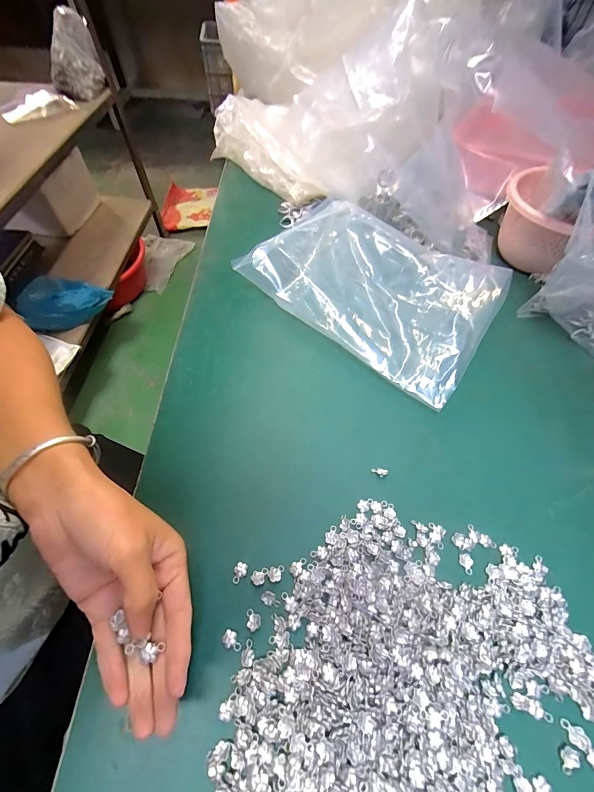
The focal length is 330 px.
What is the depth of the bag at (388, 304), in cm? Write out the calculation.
Endpoints: (234, 260), (455, 388)
True span ≈ 31.8 cm
Span in pixels = √((455 - 234)² + (388 - 260)²) = 255 px
Depth = focal length · true span / span in pixels = 330 · 31.8 / 255 = 41.2 cm
